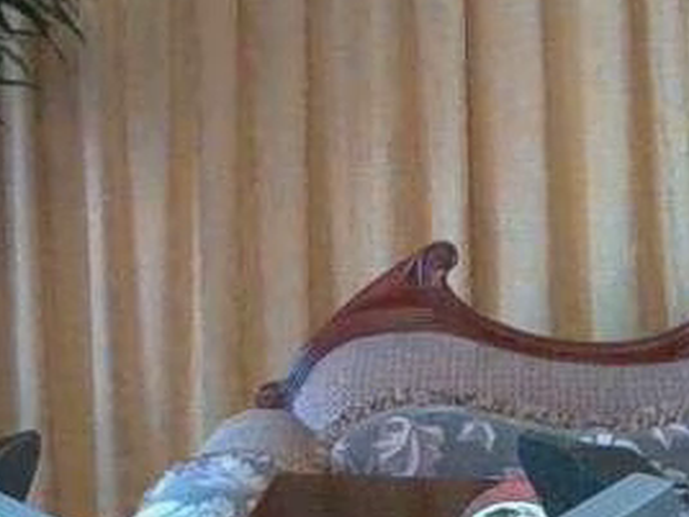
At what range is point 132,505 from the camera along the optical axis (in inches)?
98.64

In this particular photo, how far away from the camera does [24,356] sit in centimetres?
247.4

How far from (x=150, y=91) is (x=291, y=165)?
0.395 meters

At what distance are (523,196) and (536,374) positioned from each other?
2.114 ft

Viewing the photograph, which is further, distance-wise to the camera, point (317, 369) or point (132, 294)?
point (132, 294)

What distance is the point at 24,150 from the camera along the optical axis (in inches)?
96.87

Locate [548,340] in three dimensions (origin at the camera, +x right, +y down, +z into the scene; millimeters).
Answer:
(361, 146, 1874)

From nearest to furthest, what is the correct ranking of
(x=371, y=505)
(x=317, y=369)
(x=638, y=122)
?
(x=371, y=505)
(x=317, y=369)
(x=638, y=122)

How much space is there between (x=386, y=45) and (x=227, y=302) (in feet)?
2.371

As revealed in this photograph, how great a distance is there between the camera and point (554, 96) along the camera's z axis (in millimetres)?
2344

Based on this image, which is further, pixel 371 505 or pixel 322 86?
pixel 322 86

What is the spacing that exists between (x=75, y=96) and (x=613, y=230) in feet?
4.310

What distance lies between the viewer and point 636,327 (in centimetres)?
235.7

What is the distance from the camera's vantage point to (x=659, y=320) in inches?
92.57

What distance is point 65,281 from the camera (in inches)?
97.34

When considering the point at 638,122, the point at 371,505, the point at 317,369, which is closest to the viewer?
the point at 371,505

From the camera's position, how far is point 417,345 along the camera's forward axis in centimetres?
183.8

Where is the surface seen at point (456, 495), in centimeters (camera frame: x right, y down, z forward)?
(7.3, 15.7, 69.5)

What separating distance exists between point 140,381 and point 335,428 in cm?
95.9

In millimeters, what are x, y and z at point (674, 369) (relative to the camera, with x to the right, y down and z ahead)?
(558, 187, 1805)

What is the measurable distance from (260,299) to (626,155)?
0.901 meters

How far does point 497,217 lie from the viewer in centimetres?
237.8

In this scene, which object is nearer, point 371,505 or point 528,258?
point 371,505
